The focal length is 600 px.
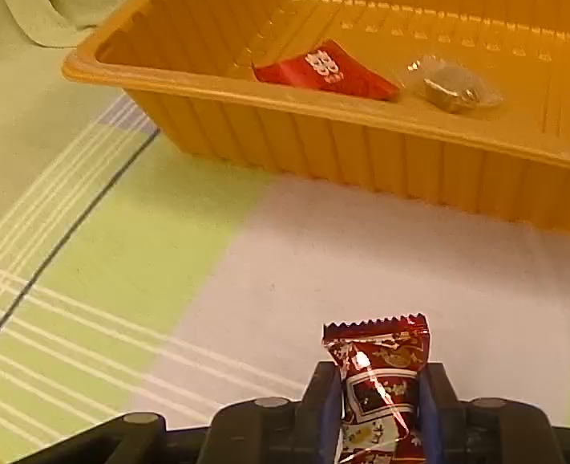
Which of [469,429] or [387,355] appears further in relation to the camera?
[387,355]

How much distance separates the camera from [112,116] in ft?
1.06

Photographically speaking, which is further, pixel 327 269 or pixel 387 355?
pixel 327 269

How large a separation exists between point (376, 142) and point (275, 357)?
3.43 inches

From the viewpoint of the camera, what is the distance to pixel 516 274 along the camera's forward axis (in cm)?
22.3

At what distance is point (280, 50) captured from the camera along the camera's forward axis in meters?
0.34

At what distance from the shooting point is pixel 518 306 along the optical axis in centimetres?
21.4

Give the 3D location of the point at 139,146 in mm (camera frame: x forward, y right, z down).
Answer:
(302, -76, -44)

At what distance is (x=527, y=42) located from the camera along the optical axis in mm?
318

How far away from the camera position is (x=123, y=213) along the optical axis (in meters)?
0.27

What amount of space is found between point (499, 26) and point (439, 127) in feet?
0.62

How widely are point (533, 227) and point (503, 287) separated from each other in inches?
1.35

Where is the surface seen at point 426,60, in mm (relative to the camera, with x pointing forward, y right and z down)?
(296, 71, -89)

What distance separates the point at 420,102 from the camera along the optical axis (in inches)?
11.50

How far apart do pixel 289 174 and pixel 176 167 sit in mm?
57

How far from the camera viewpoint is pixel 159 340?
22.8cm

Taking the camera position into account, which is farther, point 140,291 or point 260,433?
point 140,291
